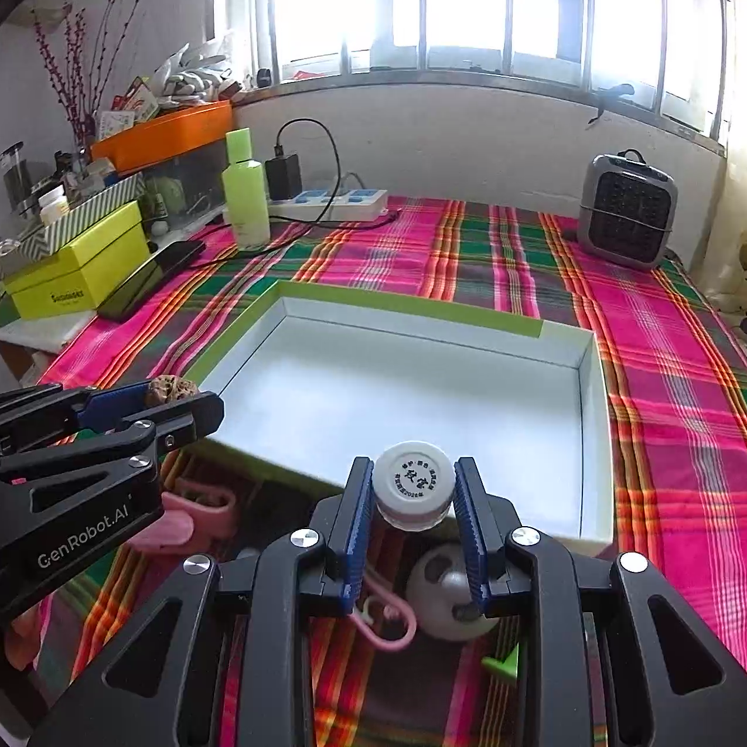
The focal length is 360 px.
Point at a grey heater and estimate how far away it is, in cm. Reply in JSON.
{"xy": [626, 211], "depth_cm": 33.0}
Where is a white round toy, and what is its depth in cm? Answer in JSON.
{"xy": [449, 592], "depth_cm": 12.6}
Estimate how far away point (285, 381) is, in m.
0.235
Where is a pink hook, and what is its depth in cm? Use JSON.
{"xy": [386, 624], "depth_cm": 12.2}
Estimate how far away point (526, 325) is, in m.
0.232
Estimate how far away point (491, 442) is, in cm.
20.1
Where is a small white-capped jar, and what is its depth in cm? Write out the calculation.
Location: (412, 483)
Edge pixels: (413, 441), (413, 531)
Size in pixels = 531 − 441 = 90 px
True size ≈ 2.9 cm
Depth = focal length × true size ÷ size in pixels = 360 × 2.9 ÷ 90 = 11.6 cm
